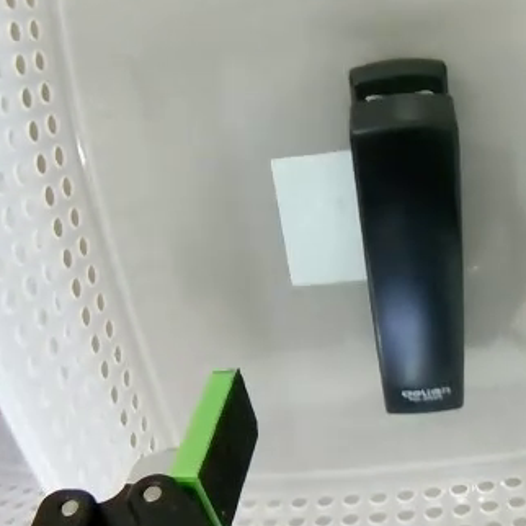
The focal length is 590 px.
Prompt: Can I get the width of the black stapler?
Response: approximately 3 centimetres

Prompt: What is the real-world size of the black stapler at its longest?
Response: approximately 12 centimetres

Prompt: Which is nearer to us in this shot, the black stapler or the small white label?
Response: the black stapler

